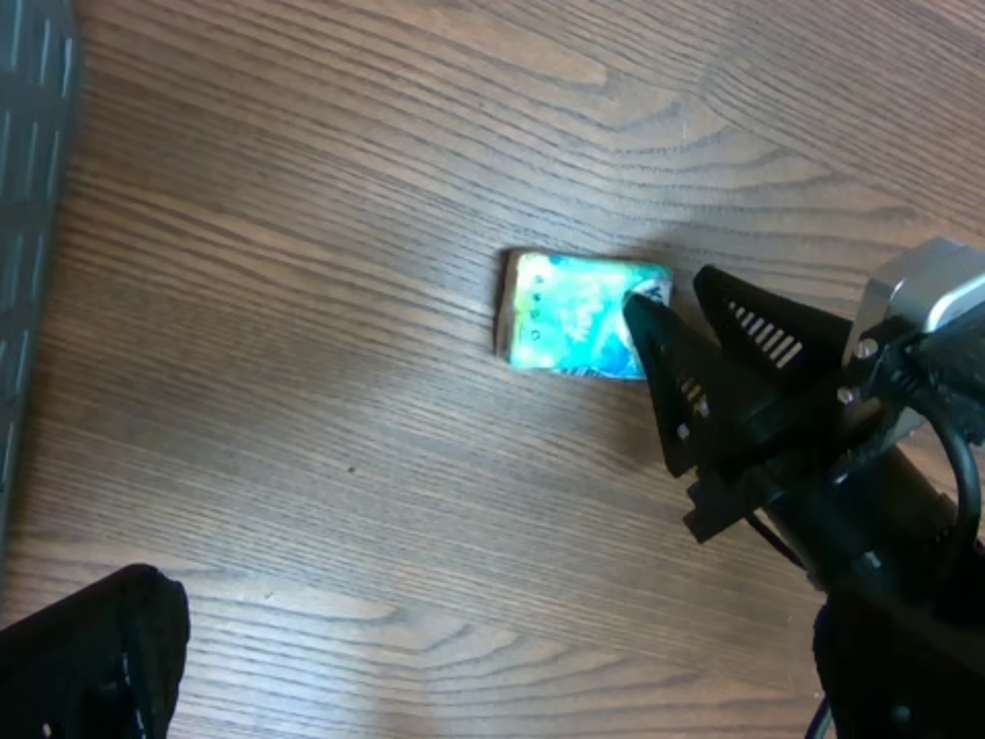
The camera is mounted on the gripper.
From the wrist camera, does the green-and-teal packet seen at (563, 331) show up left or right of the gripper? Right, I think.
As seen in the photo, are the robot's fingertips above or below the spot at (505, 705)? The robot's fingertips appear above the spot at (505, 705) in the photo.
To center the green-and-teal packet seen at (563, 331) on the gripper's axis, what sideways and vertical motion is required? Move 3.0 centimeters right and 4.4 centimeters down.
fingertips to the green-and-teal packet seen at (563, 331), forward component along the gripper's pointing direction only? 20.7 centimeters.
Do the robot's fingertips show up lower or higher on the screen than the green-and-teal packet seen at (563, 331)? In the camera image, the robot's fingertips appear lower than the green-and-teal packet seen at (563, 331).
